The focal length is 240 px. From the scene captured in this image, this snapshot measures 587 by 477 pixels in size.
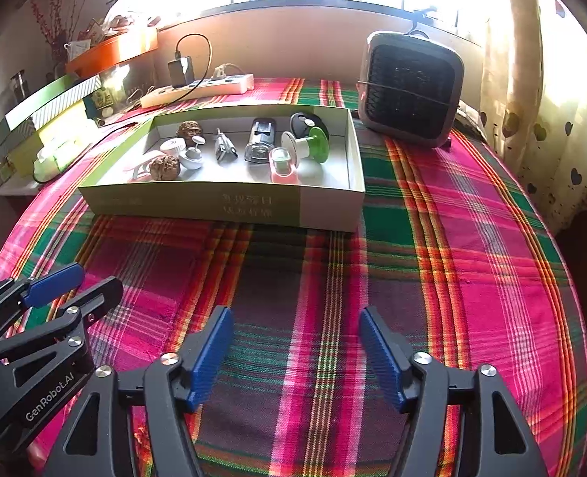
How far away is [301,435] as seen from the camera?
0.273 ft

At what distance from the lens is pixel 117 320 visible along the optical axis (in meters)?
0.117

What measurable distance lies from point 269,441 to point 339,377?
0.046 metres

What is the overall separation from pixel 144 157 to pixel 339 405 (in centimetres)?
24.9

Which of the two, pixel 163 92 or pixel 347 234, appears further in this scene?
pixel 163 92

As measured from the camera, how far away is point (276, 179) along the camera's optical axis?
165mm

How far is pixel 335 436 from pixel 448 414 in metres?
0.062

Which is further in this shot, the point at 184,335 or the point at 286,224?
the point at 286,224

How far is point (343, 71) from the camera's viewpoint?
0.483 meters

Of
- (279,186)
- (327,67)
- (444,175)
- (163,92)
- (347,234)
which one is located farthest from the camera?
(327,67)

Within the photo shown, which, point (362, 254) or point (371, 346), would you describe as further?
point (362, 254)

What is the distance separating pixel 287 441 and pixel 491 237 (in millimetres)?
212

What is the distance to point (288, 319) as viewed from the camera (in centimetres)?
12.3

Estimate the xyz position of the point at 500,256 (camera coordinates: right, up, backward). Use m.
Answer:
(0.172, -0.012, -0.146)

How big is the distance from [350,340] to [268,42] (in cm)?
64.6

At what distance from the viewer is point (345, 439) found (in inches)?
3.18

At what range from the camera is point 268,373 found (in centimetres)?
10.4

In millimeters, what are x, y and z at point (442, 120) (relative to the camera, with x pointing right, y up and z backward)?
(161, 131, -206)

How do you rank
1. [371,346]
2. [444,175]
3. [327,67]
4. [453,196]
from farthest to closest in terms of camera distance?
[327,67]
[444,175]
[453,196]
[371,346]

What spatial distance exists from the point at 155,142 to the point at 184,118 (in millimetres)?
53

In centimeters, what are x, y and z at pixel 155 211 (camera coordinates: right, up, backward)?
(-10.6, 2.2, -16.5)

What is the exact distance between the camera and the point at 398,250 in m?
0.151

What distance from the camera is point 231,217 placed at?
163 millimetres
